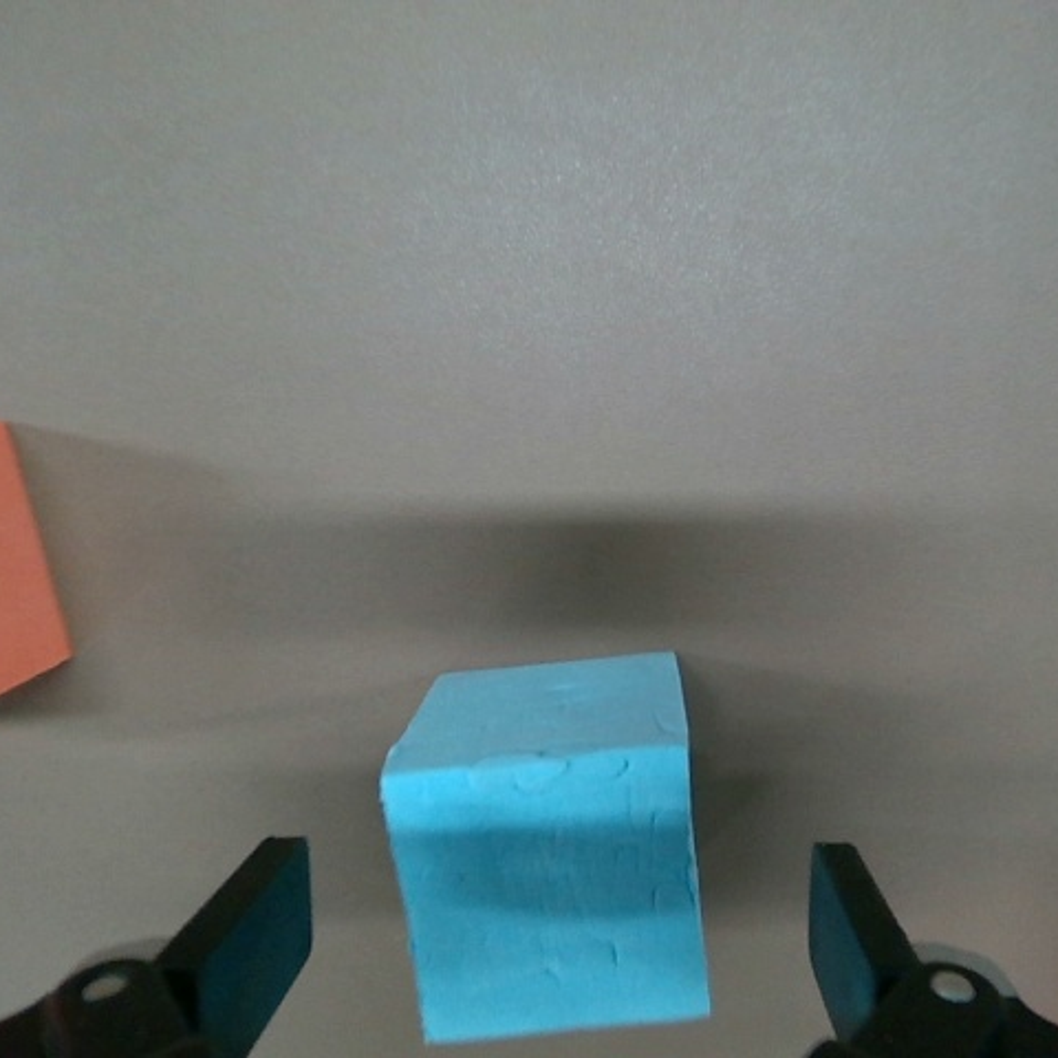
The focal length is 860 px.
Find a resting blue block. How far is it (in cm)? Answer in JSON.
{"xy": [534, 783], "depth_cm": 15.4}
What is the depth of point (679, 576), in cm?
21.3
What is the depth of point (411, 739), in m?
0.17
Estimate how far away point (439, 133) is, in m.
0.19
